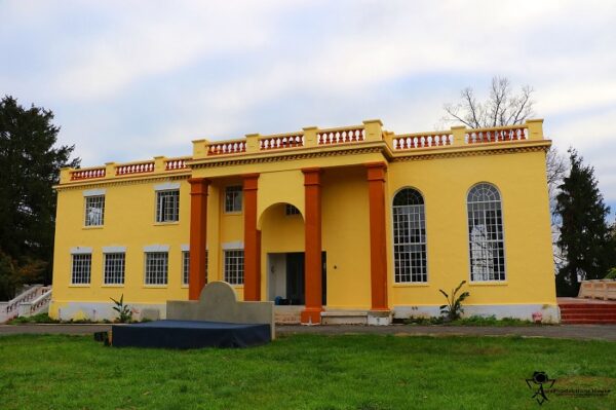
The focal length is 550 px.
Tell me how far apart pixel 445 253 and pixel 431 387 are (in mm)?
12945

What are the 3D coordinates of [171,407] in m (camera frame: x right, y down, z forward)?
(-1.77, 2.63, 7.15)

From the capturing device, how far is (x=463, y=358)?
35.7 ft

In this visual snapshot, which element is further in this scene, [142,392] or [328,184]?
[328,184]

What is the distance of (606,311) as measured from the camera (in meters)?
20.1

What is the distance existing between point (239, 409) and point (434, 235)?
1503 centimetres

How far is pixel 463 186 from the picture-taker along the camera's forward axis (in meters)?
20.7

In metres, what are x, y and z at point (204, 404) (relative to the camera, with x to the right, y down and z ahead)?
(-1.36, 2.63, 7.27)

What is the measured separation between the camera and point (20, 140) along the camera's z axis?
121 feet

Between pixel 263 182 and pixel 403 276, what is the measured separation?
6.66 meters

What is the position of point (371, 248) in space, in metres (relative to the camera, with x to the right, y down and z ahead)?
(2.30, 1.57, 20.09)

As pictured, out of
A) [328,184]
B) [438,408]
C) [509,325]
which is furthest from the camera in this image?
[328,184]

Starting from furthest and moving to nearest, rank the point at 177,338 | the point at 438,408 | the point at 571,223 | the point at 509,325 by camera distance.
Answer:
the point at 571,223, the point at 509,325, the point at 177,338, the point at 438,408

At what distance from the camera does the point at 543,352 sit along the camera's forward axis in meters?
11.4

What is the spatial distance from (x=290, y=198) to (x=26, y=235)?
2261 centimetres

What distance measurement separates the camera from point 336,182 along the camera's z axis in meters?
22.4

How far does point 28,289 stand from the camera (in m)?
31.9

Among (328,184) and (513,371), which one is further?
(328,184)

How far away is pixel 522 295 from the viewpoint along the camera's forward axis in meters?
19.6

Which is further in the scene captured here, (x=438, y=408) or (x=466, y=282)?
(x=466, y=282)

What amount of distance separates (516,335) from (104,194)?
65.4ft

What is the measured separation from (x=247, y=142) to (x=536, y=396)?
1700cm

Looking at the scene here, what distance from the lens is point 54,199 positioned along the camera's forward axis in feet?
125
